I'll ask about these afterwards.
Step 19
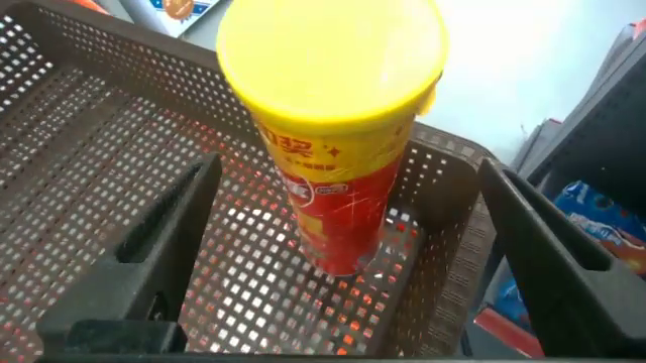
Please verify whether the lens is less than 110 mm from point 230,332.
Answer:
no
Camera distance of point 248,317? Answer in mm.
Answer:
about 272 mm
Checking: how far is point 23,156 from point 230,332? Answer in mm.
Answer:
about 328 mm
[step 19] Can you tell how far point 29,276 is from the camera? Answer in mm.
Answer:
about 308 mm
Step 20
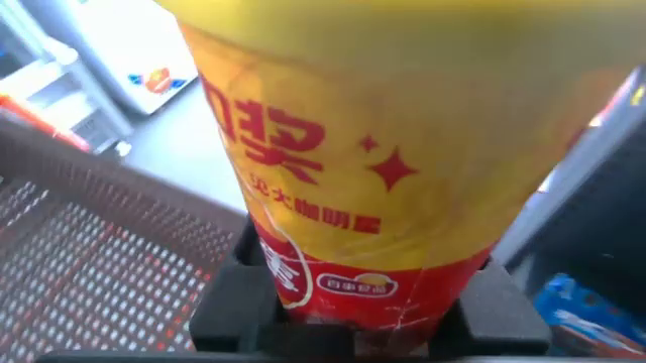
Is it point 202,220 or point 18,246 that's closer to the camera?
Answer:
point 202,220
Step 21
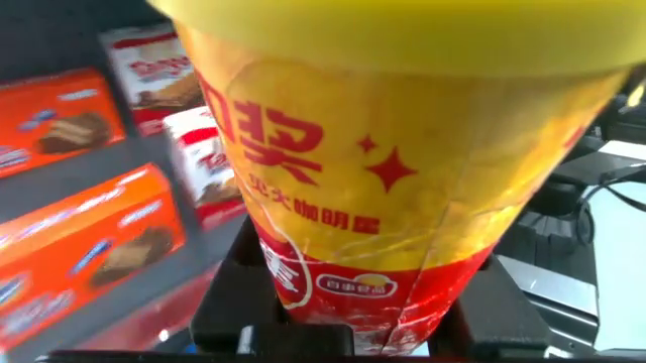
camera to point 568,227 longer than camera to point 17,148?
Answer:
yes
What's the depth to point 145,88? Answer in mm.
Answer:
about 428 mm
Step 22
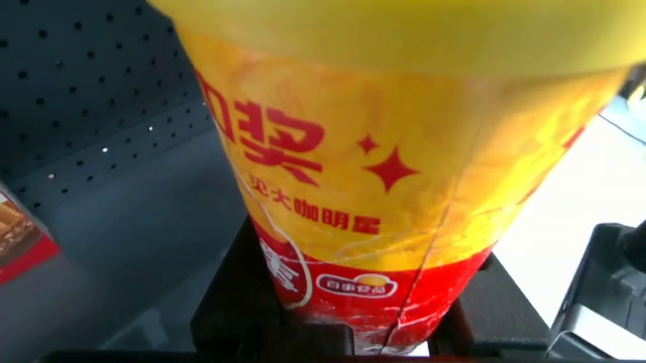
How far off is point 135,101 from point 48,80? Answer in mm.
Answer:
about 76 mm
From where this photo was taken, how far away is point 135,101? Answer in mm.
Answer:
about 321 mm
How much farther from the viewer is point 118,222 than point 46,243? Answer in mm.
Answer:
about 45 mm
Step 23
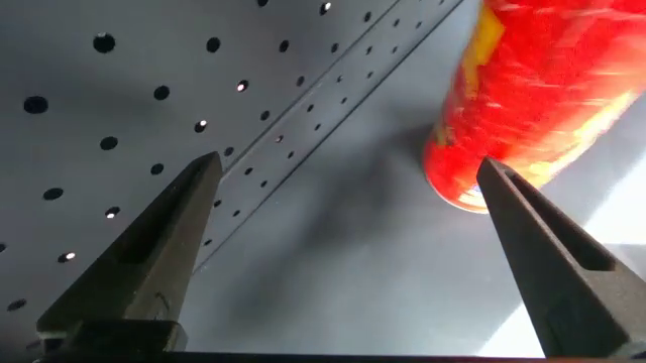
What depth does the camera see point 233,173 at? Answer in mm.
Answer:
about 169 mm
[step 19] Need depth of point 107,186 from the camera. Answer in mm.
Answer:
about 346 mm
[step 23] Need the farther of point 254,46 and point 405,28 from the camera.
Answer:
point 405,28
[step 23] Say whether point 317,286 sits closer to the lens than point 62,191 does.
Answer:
no
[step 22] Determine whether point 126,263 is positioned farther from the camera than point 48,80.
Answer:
yes
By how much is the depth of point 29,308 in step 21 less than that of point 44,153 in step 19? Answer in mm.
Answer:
102 mm
